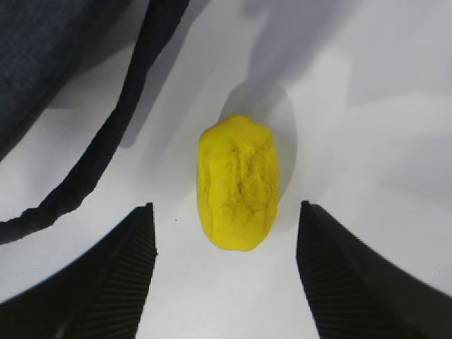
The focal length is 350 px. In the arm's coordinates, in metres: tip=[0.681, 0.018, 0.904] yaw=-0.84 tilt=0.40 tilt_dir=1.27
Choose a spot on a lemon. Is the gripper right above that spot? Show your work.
Lemon: pixel (238, 183)
Where the gripper would land: (243, 199)
Offset right in the picture ≈ -0.003 m
Offset up in the picture ≈ 0.008 m
Picture right, in the arm's axes = (cos(yaw), sin(yaw)) = (cos(-0.84), sin(-0.84)) = (0.667, -0.745)
Picture up, in the arm's axes = (-sin(yaw), cos(yaw)) = (0.745, 0.667)
Move = offset right · picture right + offset up · picture up = -0.003 · (0.667, -0.745) + 0.008 · (0.745, 0.667) = (0.004, 0.008) m
Target = tip + move = (0.681, 0.018) + (0.004, 0.008) = (0.685, 0.026) m
Length of the move = √(0.004² + 0.008²) = 0.009 m
Lined up (within 0.02 m)? 0.009 < 0.02, so yes
